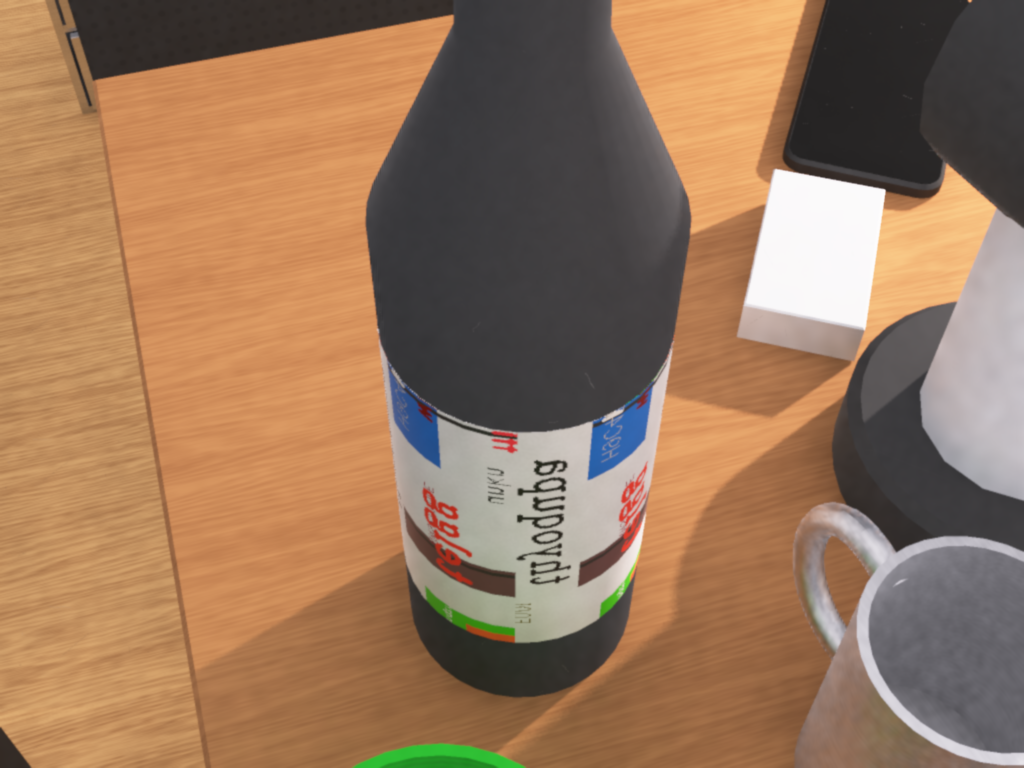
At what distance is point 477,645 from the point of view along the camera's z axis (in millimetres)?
405

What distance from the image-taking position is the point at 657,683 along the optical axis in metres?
0.432

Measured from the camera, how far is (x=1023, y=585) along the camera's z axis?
14.22 inches

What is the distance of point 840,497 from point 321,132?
0.936 feet

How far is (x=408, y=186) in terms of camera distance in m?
0.281

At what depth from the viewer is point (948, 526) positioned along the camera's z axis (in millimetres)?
430

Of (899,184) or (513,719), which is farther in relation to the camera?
(899,184)

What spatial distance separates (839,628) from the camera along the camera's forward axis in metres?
0.415

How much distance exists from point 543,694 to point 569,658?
0.076ft

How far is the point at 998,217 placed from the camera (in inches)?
15.28

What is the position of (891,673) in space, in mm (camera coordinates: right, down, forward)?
(123, 93, 422)

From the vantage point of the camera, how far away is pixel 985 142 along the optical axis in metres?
0.352

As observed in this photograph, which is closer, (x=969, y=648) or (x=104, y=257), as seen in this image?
(x=969, y=648)

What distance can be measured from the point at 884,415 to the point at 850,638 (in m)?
0.128

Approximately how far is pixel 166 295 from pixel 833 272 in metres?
0.270

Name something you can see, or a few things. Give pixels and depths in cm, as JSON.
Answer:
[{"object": "box", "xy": [813, 265], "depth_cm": 51.9}]

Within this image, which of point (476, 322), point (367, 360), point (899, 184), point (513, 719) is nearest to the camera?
point (476, 322)

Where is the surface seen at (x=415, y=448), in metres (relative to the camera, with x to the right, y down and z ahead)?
(-0.025, 0.017, 0.338)
